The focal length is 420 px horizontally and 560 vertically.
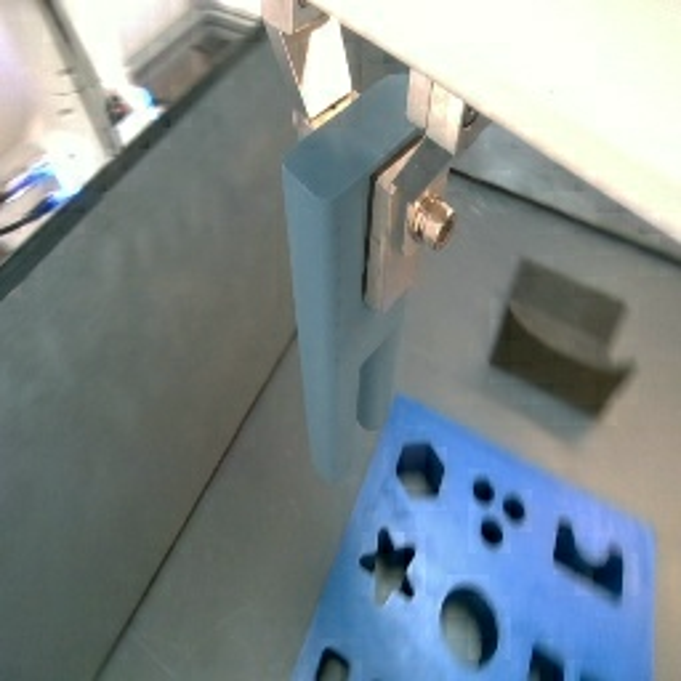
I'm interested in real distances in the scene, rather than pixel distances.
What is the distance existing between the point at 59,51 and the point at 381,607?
52.6 centimetres

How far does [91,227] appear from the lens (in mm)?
362

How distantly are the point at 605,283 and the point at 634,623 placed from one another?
1.067ft

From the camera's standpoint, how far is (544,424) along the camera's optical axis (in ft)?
1.43

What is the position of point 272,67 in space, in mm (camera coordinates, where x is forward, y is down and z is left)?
(493, -246, 72)

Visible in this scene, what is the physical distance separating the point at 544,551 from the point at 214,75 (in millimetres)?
469

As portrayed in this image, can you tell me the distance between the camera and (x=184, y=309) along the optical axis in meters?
0.41

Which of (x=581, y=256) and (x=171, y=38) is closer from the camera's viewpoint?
(x=581, y=256)

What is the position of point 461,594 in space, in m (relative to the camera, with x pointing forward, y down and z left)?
(0.335, 0.152, -0.104)

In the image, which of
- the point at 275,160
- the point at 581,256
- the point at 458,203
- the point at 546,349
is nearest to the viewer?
the point at 546,349

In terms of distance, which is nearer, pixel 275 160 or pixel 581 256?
pixel 275 160

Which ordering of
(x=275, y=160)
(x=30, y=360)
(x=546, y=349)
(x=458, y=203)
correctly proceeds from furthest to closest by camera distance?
(x=458, y=203)
(x=275, y=160)
(x=546, y=349)
(x=30, y=360)

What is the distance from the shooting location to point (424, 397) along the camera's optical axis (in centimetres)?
45.5

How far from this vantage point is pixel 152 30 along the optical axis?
2.891 feet

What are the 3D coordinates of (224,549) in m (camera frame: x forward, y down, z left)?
(0.388, 0.145, 0.101)

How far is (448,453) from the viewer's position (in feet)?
1.22

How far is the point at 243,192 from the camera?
45.8 centimetres

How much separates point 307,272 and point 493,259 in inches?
18.33

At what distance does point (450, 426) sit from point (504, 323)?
108 mm

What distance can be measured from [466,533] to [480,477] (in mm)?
41

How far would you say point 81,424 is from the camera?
1.134 ft

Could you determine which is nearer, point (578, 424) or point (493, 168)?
point (578, 424)

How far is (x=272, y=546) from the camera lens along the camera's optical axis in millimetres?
388
